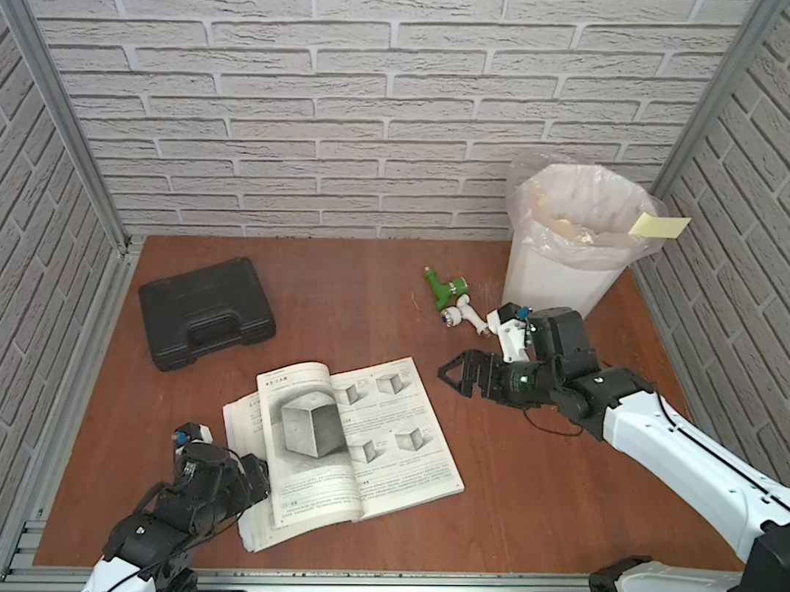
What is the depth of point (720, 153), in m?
0.977
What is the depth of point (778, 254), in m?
0.835
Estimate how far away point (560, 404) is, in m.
0.636
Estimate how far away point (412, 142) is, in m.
1.061
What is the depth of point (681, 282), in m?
1.085
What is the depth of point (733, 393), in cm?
93.5
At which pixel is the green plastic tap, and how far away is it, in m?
(447, 295), 1.113 m
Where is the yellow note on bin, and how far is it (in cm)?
(649, 227), 87.8 cm
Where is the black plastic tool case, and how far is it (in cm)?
(189, 317), 102.1 cm
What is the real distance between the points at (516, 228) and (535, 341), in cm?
27.9
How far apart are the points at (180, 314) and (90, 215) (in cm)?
32.4
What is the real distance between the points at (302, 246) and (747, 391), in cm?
88.6
